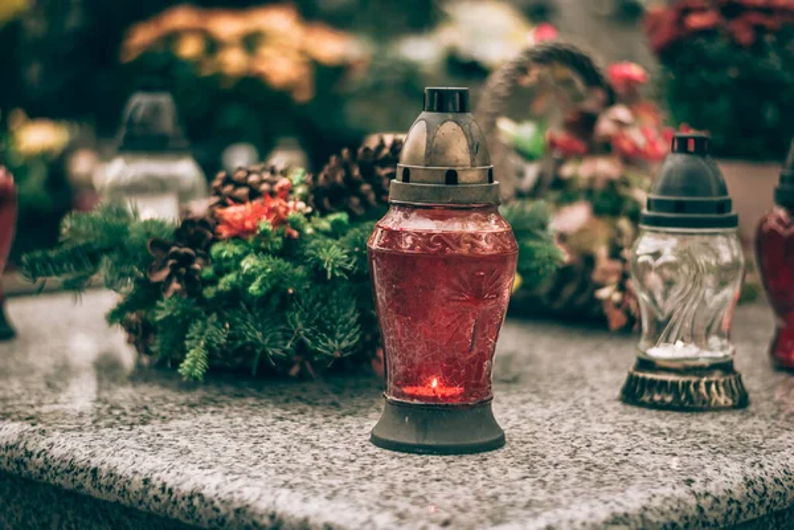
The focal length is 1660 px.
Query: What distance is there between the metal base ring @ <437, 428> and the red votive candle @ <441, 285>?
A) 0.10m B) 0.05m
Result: A)
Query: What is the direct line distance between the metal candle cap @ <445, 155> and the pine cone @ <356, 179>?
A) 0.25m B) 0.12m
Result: A)
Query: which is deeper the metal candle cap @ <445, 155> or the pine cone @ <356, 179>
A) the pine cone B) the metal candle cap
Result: A)
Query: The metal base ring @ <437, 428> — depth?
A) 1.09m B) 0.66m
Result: A)
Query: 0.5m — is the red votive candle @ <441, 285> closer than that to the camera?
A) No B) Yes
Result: A)
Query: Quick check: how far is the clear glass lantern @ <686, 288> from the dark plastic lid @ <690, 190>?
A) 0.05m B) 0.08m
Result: B)
